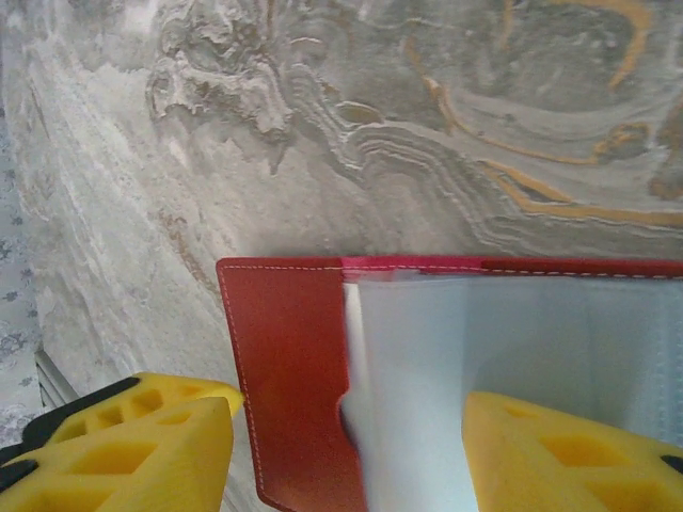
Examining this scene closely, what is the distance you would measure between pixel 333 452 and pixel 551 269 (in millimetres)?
100

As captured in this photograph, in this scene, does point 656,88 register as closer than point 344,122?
Yes

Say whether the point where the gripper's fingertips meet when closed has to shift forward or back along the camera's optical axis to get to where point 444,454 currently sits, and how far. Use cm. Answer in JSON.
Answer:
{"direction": "forward", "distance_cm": 2.3}

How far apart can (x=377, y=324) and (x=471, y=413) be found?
0.134ft

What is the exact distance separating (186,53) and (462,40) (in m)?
0.12

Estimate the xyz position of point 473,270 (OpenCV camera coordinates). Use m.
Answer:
(0.032, 0.003, 0.102)

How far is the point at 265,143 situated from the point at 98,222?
18.8cm

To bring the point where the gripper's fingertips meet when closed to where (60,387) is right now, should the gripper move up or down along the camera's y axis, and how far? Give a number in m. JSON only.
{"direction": "down", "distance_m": 0.110}

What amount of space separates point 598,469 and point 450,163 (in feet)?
0.23

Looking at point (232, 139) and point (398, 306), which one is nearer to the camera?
point (398, 306)

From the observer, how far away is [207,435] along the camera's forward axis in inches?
3.14

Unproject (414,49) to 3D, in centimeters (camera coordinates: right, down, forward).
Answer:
(1.8, -5.1, 10.3)

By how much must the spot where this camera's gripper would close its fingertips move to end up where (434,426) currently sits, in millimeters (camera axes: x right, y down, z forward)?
(25, 12, 23)

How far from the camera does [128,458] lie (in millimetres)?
73

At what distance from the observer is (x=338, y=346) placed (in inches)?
5.30

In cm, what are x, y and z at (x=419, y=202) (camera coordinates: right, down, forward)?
(2.0, -1.4, 11.0)

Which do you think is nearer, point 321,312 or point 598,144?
point 598,144

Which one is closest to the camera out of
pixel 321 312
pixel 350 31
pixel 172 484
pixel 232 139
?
pixel 172 484

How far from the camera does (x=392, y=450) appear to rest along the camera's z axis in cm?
12.9

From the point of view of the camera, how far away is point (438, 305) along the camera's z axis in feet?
0.36

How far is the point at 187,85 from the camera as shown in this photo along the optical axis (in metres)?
0.17

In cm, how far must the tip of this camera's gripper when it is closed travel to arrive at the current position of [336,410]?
5.1

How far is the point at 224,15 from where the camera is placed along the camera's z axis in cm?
14.9

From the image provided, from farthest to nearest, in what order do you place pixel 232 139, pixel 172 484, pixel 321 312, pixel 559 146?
pixel 232 139 → pixel 321 312 → pixel 559 146 → pixel 172 484

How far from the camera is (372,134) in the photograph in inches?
4.57

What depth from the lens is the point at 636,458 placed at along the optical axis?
0.206ft
